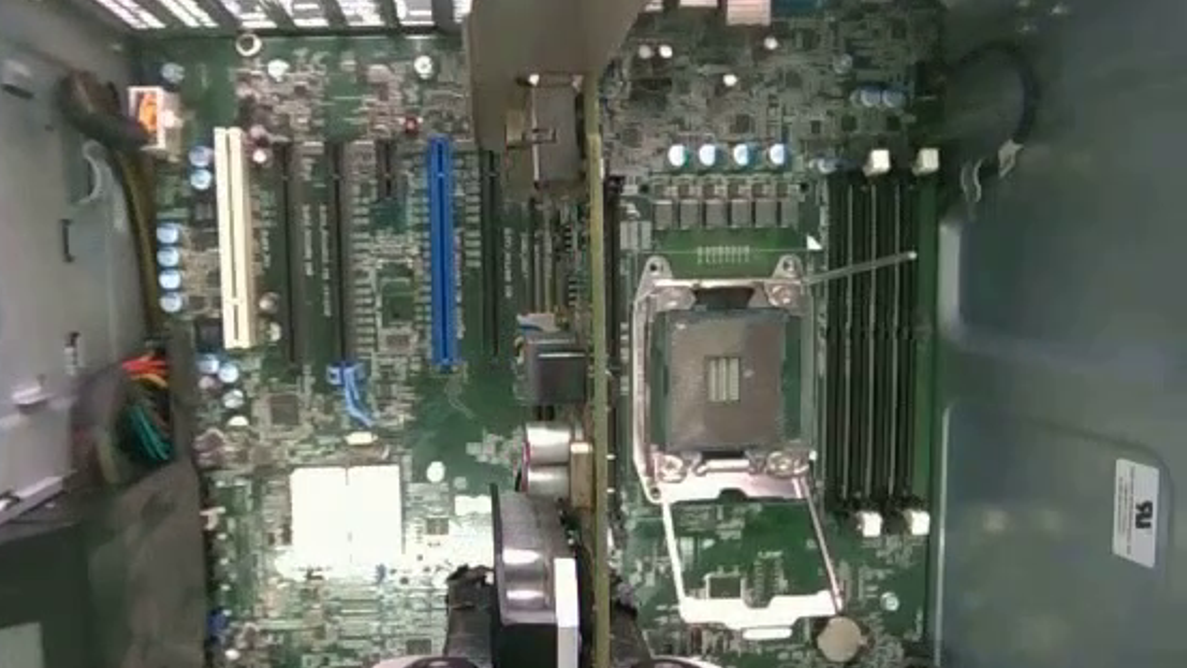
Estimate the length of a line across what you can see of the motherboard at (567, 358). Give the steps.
Actual size ≈ 30.4 cm
Edges: (201, 391), (930, 326)
Size in pixels = √((930 − 201)² + (391 − 326)²) = 732 px
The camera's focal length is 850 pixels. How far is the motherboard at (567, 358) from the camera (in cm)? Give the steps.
Distance = focal length × actual size / size in pixels = 850 × 30.4 / 732 = 35.3 cm
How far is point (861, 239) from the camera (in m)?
0.345
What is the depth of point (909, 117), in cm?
34.6
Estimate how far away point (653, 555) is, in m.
0.358
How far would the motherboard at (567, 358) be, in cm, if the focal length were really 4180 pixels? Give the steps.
Distance = focal length × actual size / size in pixels = 4180 × 30.4 / 732 = 173.6 cm
